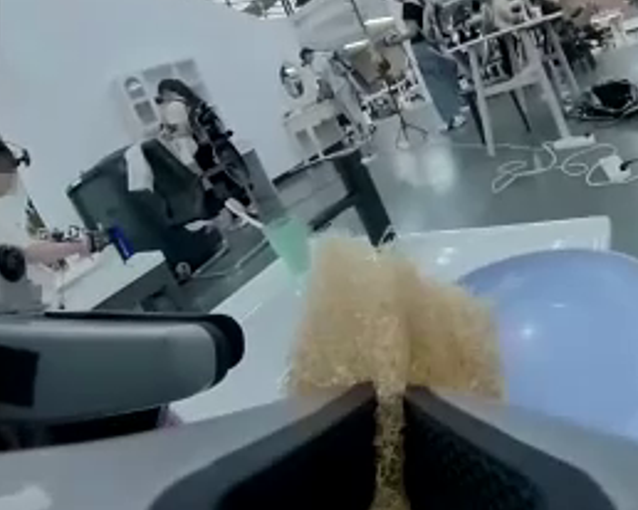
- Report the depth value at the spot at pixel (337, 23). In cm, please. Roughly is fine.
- About 504 centimeters from the camera.
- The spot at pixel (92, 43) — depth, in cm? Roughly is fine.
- Its depth is about 310 centimeters.
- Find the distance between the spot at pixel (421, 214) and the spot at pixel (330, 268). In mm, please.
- I'd say 1975 millimeters.
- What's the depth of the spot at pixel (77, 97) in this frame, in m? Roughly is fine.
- It's roughly 3.01 meters from the lens.
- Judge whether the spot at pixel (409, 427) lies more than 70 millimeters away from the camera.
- Yes
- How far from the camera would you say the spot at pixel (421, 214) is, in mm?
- Maybe 2006 millimeters.
